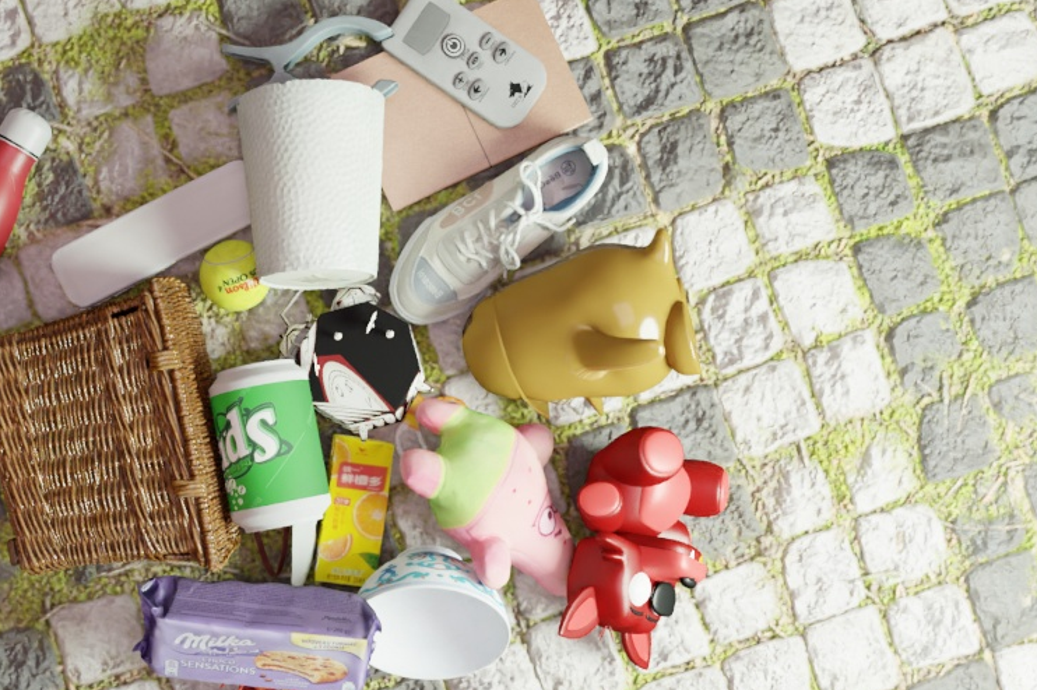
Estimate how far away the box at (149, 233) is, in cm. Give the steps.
Edges: (60, 284), (247, 190)
Actual size ≈ 19.4 cm
Apparent size = √((247 - 60)² + (284 - 190)²) = 209 px
Focal length ≈ 1280 px
Distance = focal length × actual size / apparent size = 1280 × 19.4 / 209 = 118.8 cm
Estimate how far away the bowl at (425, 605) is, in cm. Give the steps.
Edges: (359, 594), (501, 594)
Actual size ≈ 12.7 cm
Apparent size = 501 - 359 = 142 px
Distance = focal length × actual size / apparent size = 1280 × 12.7 / 142 = 114.5 cm
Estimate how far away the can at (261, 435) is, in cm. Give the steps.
Edges: (251, 364), (283, 527)
Actual size ≈ 14.5 cm
Apparent size = √((283 - 251)² + (527 - 364)²) = 166 px
Distance = focal length × actual size / apparent size = 1280 × 14.5 / 166 = 111.8 cm
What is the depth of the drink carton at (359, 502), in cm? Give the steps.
Edges: (364, 440), (344, 585)
Actual size ≈ 13.6 cm
Apparent size = √((364 - 344)² + (585 - 440)²) = 146 px
Distance = focal length × actual size / apparent size = 1280 × 13.6 / 146 = 119.2 cm
